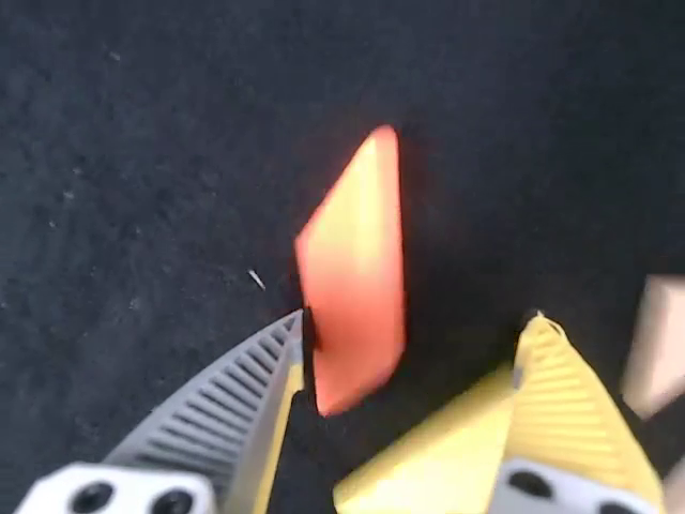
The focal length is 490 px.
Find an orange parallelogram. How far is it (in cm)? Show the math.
Pixel: (348, 248)
Edges: (299, 272), (401, 269)
Span in the image = sqrt((401 - 299)^2 + (272 - 269)^2) = 102 px
Actual span ≈ 2.3 cm
Distance = focal length * actual span / span in the image = 490 * 2.3 / 102 = 11.0 cm
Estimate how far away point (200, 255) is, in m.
0.11
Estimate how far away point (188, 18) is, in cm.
9.4
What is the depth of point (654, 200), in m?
0.11
